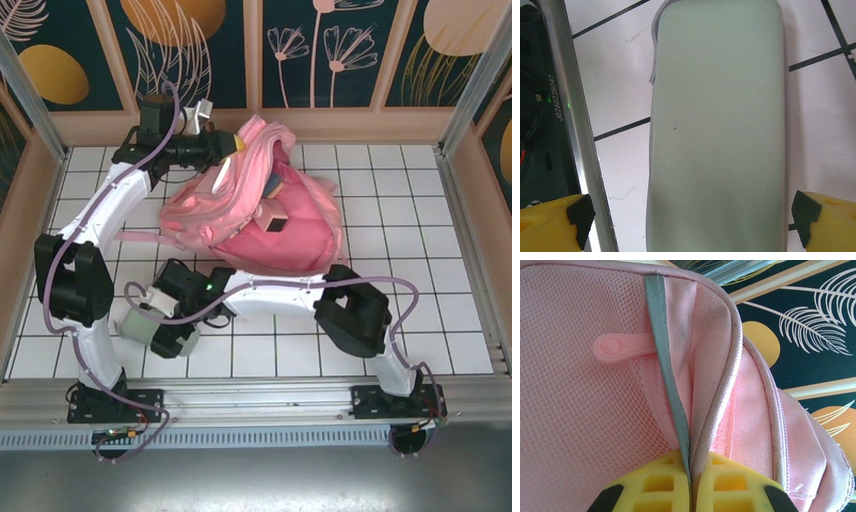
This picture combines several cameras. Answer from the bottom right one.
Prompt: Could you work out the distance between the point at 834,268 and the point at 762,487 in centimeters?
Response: The straight-line distance between the point at 834,268 and the point at 762,487 is 72.0cm.

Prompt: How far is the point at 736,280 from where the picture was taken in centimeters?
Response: The estimated depth of the point at 736,280 from the camera is 67.4cm.

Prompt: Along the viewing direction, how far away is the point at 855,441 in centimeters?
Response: The camera's distance to the point at 855,441 comes out to 61.8cm.

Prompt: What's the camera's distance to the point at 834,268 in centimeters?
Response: The point at 834,268 sits 56.2cm from the camera.

